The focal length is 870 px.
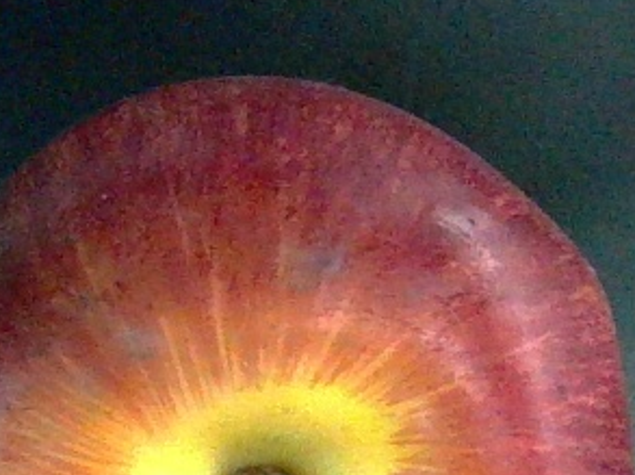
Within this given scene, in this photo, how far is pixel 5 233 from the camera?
70 mm

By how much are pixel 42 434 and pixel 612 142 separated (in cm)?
15.2

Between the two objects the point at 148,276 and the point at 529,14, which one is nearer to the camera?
the point at 148,276

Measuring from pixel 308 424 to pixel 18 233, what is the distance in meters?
0.029

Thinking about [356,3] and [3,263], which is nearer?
[3,263]

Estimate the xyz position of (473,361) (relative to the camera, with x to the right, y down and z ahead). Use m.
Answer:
(0.012, 0.010, 0.072)

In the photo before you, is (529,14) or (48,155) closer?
(48,155)

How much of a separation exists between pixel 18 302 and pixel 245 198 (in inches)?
0.79

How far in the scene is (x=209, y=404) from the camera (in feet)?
0.222

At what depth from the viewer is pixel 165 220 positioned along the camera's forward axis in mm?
68

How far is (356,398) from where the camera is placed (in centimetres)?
6.9

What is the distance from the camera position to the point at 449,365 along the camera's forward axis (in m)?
0.071

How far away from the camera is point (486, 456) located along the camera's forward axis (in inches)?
2.80

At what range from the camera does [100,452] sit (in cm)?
6.6

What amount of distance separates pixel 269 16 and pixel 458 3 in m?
0.040

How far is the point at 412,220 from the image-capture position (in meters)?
0.073

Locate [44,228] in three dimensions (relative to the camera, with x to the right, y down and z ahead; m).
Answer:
(-0.022, -0.001, 0.068)

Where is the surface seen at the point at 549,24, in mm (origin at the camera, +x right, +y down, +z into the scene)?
(47, -43, 193)

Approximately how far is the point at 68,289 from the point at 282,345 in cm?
1.8

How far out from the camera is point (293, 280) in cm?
6.9
